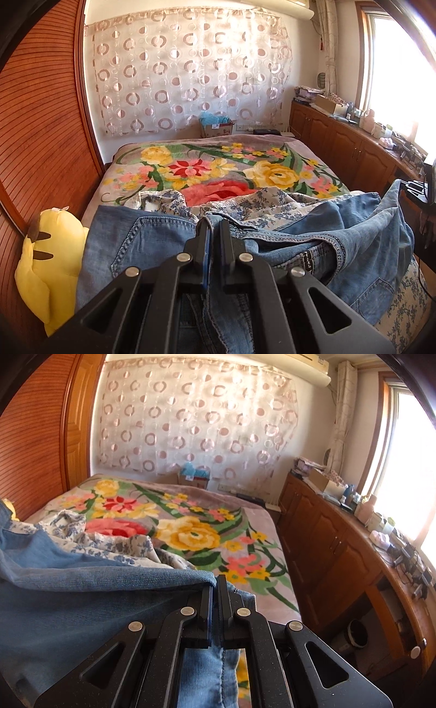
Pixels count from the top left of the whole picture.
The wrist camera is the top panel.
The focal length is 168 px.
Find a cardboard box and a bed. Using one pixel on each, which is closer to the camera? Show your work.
Cardboard box: pixel (217, 126), depth ≈ 164.8 cm
Bed: pixel (308, 159), depth ≈ 104.6 cm
Comparison: 104.6 < 164.8
Closer to the camera: bed
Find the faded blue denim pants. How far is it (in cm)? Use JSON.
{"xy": [136, 240], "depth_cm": 18.5}
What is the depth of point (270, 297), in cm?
4.9
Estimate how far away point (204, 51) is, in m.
1.32
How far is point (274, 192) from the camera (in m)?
0.63
